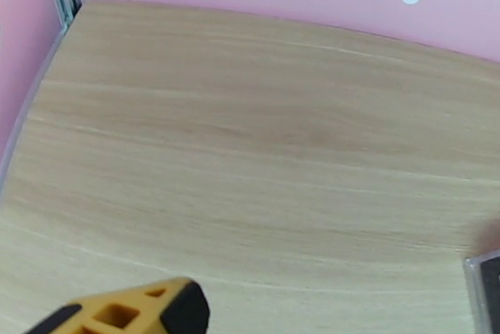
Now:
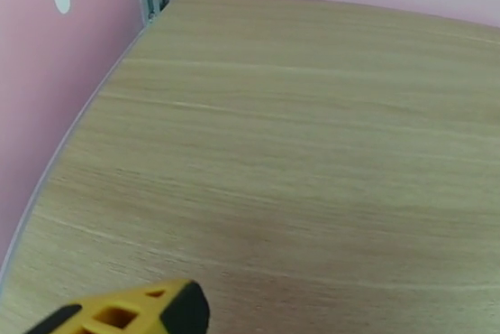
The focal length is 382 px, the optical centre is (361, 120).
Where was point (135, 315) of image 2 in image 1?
on the gripper
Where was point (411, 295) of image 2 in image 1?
[216, 285]
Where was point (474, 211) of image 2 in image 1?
[272, 227]
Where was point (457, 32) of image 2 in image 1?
[312, 42]
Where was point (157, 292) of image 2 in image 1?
on the gripper
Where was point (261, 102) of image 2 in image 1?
[133, 126]
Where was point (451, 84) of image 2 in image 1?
[286, 104]
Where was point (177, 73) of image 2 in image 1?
[78, 97]
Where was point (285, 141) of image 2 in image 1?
[146, 162]
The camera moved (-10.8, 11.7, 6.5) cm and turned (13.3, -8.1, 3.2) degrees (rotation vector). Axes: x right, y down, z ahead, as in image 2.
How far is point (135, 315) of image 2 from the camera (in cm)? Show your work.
In image 1: it moves with the camera, so can't triangulate
Depth by eye: about 6.7 cm
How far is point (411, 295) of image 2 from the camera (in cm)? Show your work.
In image 1: (216, 285)
Lens distortion: too large to triangulate
Depth by eye: about 20.2 cm
